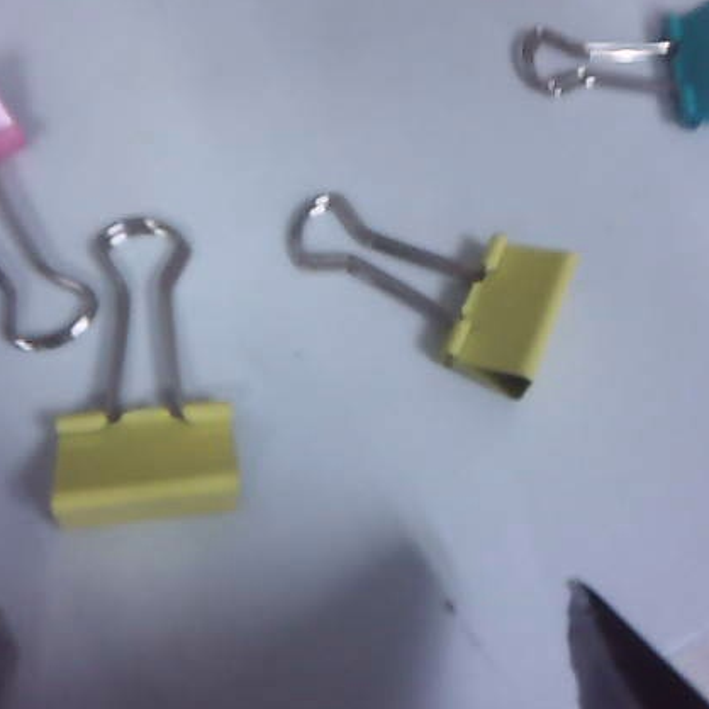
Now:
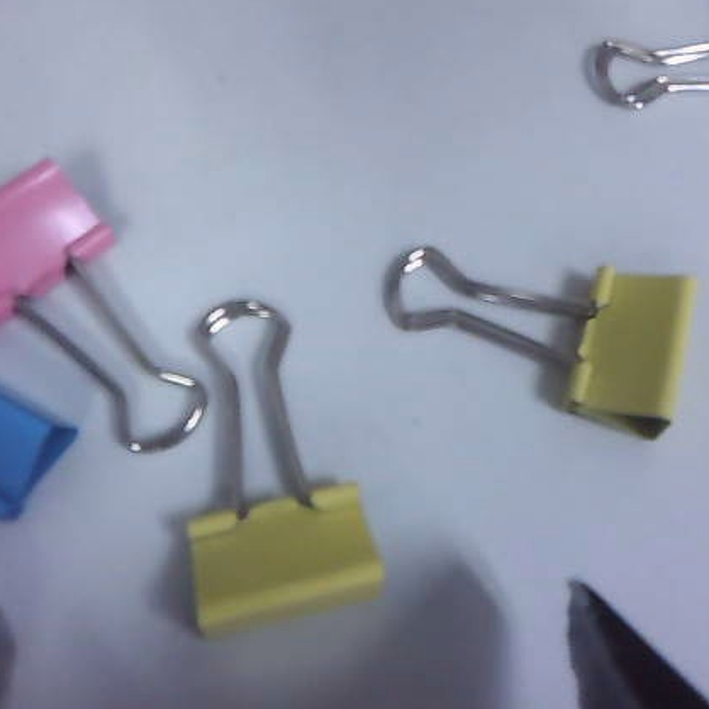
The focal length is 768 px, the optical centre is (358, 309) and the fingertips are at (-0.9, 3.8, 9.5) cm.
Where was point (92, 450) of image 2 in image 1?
out of view
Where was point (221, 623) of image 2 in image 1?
[72, 511]
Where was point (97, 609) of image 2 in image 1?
out of view
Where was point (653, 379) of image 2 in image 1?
[523, 342]
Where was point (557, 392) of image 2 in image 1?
[436, 345]
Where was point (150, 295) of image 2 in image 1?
[54, 201]
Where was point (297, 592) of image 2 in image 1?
[153, 492]
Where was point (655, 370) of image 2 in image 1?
[526, 334]
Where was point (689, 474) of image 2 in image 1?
[546, 434]
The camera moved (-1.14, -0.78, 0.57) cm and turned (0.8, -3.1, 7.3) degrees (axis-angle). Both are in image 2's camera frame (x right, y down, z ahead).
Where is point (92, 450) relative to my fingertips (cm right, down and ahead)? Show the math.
In image 1: out of view, so can't triangulate
Depth ≈ 11.8 cm
Right of the camera = (x − centre x) × depth / focal length = (92 − 358) × 11.8 / 768 = -4.1 cm
Down from the camera = (y − centre y) × depth / focal length = (450 − 309) × 11.8 / 768 = 2.2 cm
Offset = (right, down, depth) − fingertips = (-4.1, 2.2, 11.8) − (-0.9, 3.8, 9.5) = (-3.2, -1.6, 2.3) cm
Would closing now pinch that exact spot? no
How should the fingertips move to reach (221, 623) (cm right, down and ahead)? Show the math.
In image 1: (72, 511)
Lens distortion: small
With the camera's turn undone = (72, 511) rotated by (-0.8, 3.1, -7.3) degrees = (145, 551)
Shift in x = 145 − 221 = -76 px
Pixels from centre = 145 − 358 = -213 px
Depth = (focal length × move right − pixels from centre × move ahead) / shift = (768 × (-1.14) − (-213) × 0.57) / (-76) = (-875.52 − (-121.41)) / (-76) = -754.11 / (-76) = 9.9 cm
Right of the camera = (x − centre x) × depth / focal length = (221 − 358) × 9.9 / 768 = -1.8 cm
Down from the camera = (y − centre y) × depth / focal length = (623 − 309) × 9.9 / 768 = 4.0 cm
Offset = (right, down, depth) − fingertips = (-1.8, 4.0, 9.9) − (-0.9, 3.8, 9.5) = (-0.9, 0.2, 0.4) cm
Would closing now pinch that exact spot? yes
